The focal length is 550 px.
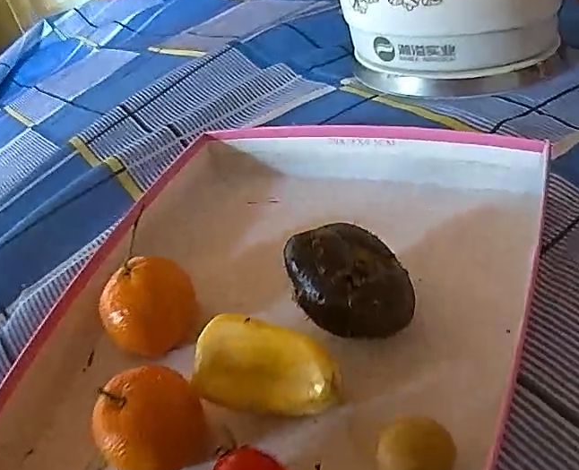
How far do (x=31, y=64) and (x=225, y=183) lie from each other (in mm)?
646

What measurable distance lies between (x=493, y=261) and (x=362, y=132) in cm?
9.6

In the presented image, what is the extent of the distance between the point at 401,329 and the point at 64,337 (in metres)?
0.149

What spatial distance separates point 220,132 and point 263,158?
0.095 feet

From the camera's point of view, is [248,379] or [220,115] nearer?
[248,379]

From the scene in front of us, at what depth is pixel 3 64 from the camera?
0.760 metres

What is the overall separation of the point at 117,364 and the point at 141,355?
0.058 ft

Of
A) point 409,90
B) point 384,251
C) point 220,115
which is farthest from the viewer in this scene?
point 220,115

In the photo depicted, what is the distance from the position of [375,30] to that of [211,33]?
0.994 feet

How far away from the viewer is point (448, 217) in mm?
241

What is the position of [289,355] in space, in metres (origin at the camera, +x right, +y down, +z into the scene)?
(0.000, 0.037, 0.169)

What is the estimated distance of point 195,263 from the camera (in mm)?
268

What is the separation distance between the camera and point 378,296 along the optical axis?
18.6 cm

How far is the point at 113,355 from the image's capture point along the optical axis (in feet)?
0.778

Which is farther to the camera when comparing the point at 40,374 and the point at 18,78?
the point at 18,78

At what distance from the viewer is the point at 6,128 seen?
1.990 ft

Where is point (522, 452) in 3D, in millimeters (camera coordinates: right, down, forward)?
(74, 67, 154)

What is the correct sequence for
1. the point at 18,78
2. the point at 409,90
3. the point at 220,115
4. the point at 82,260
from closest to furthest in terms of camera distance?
the point at 82,260 < the point at 409,90 < the point at 220,115 < the point at 18,78

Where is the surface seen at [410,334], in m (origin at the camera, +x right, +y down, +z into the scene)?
(0.045, 0.036, 0.199)

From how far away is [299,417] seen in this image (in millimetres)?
184

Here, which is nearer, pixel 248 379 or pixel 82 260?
pixel 248 379

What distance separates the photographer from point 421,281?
21.8 cm

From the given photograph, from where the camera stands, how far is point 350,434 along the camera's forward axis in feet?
0.569
